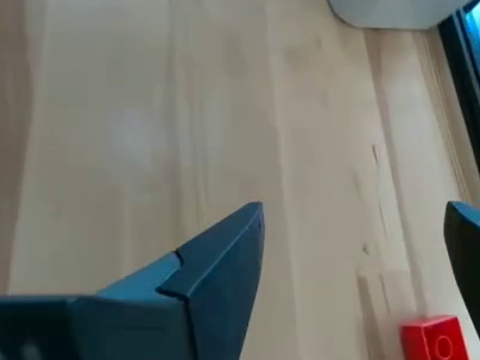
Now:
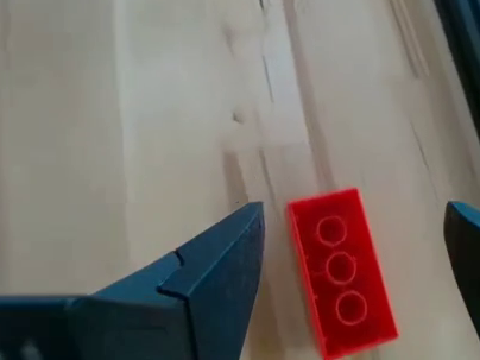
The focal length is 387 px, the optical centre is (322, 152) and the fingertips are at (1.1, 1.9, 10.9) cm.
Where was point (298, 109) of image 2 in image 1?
[402, 243]
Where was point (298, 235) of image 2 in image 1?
[427, 352]
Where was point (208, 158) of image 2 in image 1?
[348, 282]
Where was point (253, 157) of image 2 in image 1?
[376, 281]
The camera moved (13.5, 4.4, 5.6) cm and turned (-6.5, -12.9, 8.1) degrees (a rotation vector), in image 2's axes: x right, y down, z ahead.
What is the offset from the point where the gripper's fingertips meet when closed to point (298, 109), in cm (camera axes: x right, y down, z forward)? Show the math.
Same point in image 1: (402, 243)
Lens distortion: small
Without the rotation = (402, 243) rotated by (6.5, 12.9, -8.1) degrees = (506, 184)
Parallax in x = 506 - 298 = 208 px
Pixels from centre = 506 - 322 = 184 px
Depth = (focal length * move right - pixels from centre * move ahead) / parallax = (387 * 13.5 - 184 * 5.6) / 208 = (5224.5 - 1030.4) / 208 = 4194.1 / 208 = 20.2 cm
Right of the camera = (x - centre x) * depth / focal length = (298 - 322) * 20.2 / 387 = -1.3 cm
Down from the camera = (y - centre y) * depth / focal length = (109 - 152) * 20.2 / 387 = -2.2 cm
Offset = (right, down, depth) - fingertips = (-1.3, -2.2, 20.2) - (1.1, 1.9, 10.9) = (-2.4, -4.1, 9.3) cm
Would the fingertips close on that exact spot? no
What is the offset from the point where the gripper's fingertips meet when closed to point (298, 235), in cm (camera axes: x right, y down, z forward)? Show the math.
Same point in image 1: (427, 352)
Lens distortion: small
Without the rotation = (427, 352) rotated by (6.5, 12.9, -8.1) degrees = (547, 292)
Parallax in x = 547 - 298 = 249 px
Pixels from centre = 547 - 322 = 225 px
Depth = (focal length * move right - pixels from centre * move ahead) / parallax = (387 * 13.5 - 225 * 5.6) / 249 = (5224.5 - 1260) / 249 = 3964.5 / 249 = 15.9 cm
Right of the camera = (x - centre x) * depth / focal length = (298 - 322) * 15.9 / 387 = -1.0 cm
Down from the camera = (y - centre y) * depth / focal length = (235 - 152) * 15.9 / 387 = 3.4 cm
Offset = (right, down, depth) - fingertips = (-1.0, 3.4, 15.9) - (1.1, 1.9, 10.9) = (-2.1, 1.5, 5.0) cm
Would the fingertips close on that exact spot? no
